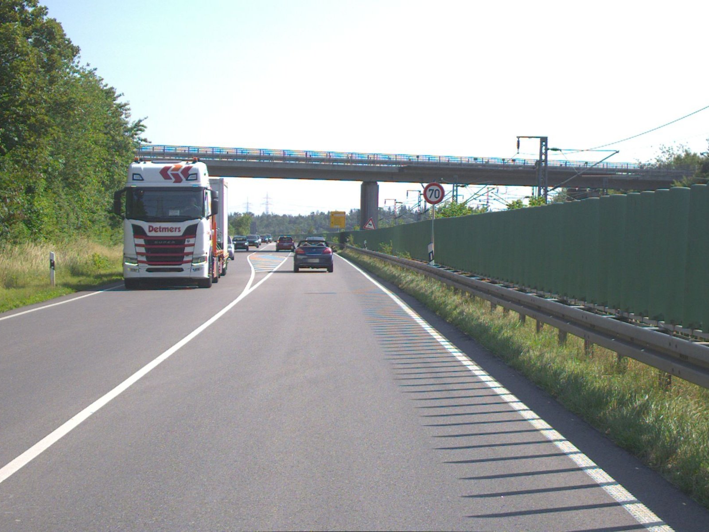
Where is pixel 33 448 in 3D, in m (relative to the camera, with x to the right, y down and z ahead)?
(-2.28, 1.29, 10.78)

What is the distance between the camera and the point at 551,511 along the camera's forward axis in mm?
8385

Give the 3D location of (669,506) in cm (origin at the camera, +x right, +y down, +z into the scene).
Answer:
(178, 135, 859)

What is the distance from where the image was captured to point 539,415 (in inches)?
509

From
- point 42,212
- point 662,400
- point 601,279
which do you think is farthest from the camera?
point 42,212

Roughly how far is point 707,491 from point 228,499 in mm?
2841

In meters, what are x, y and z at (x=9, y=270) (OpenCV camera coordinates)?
(-9.13, 0.11, 40.22)

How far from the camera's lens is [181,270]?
4412 centimetres

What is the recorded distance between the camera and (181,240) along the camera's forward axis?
44086mm

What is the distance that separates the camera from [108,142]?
72974 millimetres

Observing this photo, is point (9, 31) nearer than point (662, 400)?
No

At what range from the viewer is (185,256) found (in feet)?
144

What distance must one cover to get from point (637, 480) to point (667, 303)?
4580 mm

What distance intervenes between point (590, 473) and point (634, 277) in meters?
5.76

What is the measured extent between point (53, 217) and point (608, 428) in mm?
46185

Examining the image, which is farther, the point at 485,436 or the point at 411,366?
the point at 411,366

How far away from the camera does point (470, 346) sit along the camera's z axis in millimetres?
20597

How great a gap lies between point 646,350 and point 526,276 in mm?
11100

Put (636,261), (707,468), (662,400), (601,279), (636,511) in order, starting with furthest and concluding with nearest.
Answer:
(601,279)
(636,261)
(662,400)
(707,468)
(636,511)

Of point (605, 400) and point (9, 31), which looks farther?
point (9, 31)

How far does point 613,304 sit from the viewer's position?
54.2 ft

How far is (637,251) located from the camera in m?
15.3

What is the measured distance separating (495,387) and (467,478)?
585 cm
